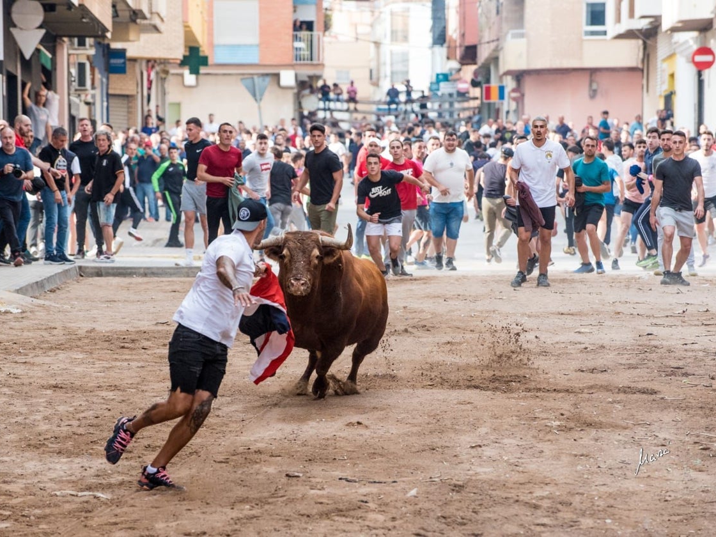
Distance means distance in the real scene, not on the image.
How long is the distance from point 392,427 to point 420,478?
4.46 ft

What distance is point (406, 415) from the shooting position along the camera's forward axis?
8631mm

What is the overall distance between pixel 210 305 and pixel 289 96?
53663 millimetres

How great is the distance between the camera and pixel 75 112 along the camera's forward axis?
111 ft

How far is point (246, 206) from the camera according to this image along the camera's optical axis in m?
7.09

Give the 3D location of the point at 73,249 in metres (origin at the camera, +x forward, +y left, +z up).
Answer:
(20.19, 4.35, 0.29)

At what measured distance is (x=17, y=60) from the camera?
79.5ft

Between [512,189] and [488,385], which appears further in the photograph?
[512,189]

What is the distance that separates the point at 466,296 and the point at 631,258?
6695mm

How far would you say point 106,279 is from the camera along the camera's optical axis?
1756cm

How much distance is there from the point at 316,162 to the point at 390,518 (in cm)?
1138

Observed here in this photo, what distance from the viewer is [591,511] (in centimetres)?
626

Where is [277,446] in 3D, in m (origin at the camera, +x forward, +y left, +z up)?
(7.71, 0.47, -1.04)

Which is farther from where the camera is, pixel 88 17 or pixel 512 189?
pixel 88 17

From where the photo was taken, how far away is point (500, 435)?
26.1ft

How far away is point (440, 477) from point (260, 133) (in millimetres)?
12383

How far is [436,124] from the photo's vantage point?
2122 inches

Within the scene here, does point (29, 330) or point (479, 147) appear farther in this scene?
point (479, 147)

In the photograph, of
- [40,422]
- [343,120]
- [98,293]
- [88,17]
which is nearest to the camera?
[40,422]

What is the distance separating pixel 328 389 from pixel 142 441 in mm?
1861

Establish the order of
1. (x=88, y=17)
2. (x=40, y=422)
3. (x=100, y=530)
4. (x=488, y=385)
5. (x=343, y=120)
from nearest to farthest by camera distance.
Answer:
(x=100, y=530)
(x=40, y=422)
(x=488, y=385)
(x=88, y=17)
(x=343, y=120)

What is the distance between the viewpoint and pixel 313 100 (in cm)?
6035

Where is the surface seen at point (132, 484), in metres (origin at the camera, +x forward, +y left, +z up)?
(6.90, 1.18, -1.13)
